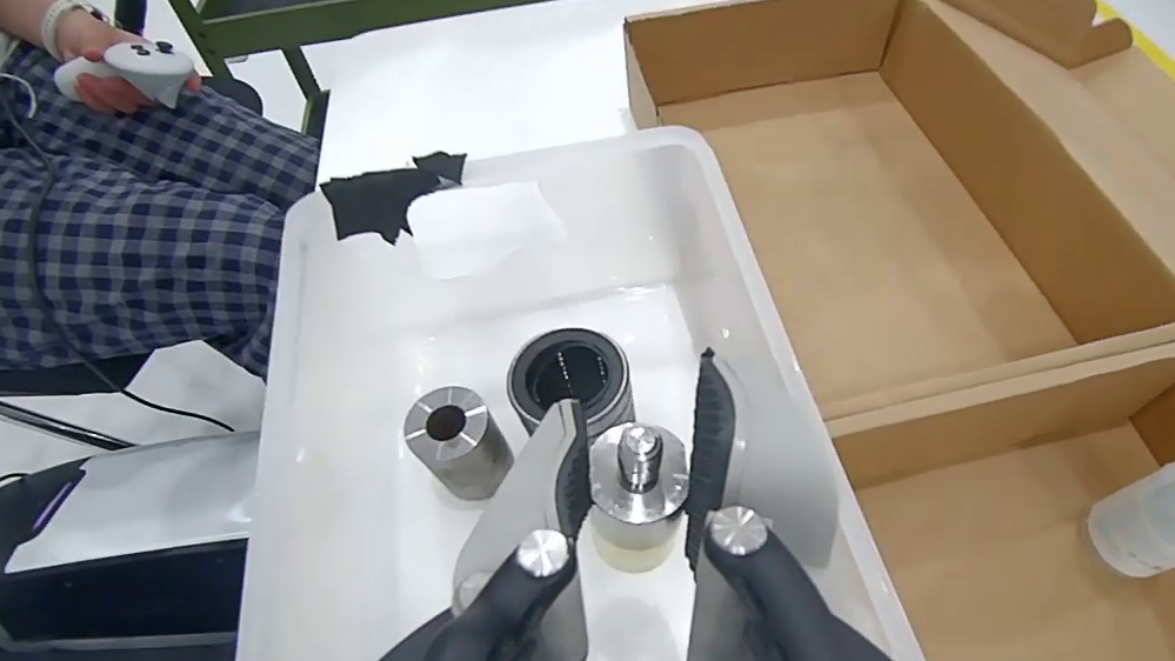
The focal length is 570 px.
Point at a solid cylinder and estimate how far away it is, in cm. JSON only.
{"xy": [453, 433], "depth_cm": 25.9}
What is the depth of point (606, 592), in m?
0.263
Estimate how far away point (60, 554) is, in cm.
50.1
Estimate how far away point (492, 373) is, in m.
0.321
